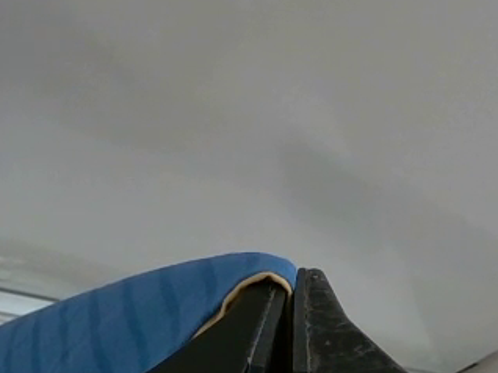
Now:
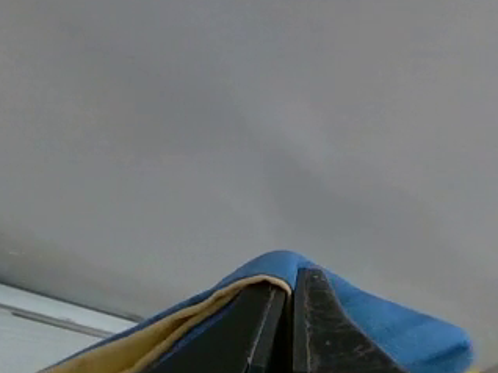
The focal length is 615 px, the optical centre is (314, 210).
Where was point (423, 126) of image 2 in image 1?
[428, 105]
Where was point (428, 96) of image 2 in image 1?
[431, 74]
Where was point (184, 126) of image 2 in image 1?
[174, 123]
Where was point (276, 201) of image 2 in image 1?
[279, 192]
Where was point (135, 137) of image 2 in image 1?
[124, 138]
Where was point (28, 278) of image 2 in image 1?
[34, 284]
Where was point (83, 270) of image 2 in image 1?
[88, 272]
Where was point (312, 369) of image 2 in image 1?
on the gripper
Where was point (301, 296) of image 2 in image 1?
on the gripper
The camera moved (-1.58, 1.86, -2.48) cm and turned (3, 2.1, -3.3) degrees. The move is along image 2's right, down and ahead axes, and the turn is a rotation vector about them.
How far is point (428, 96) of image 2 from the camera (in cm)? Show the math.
Same point in image 1: (431, 74)
Lens distortion: small
Corrected for the turn = (431, 74) rotated by (-3, -2.1, 3.3) degrees = (413, 114)
Disparity in y = 114 - 96 = 18 px
Pixels from centre = 114 - 210 = -96 px
Depth = (focal length · move down - pixels from centre · move ahead) / disparity = (615 · 1.86 - (-96) · (-2.48)) / 18 = (1143.9 - 238.08) / 18 = 905.82 / 18 = 50.3 cm
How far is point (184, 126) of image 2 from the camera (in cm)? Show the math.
Same point in image 1: (174, 123)
Lens distortion: small
Corrected for the turn = (174, 123) rotated by (-3, -2.1, 3.3) degrees = (155, 146)
Disparity in x = 155 - 184 = -29 px
Pixels from centre = 155 - 314 = -159 px
Depth = (focal length · move right - pixels from centre · move ahead) / disparity = (615 · (-1.58) - (-159) · (-2.48)) / (-29) = (-971.7 - 394.32) / (-29) = -1366.02 / (-29) = 47.1 cm
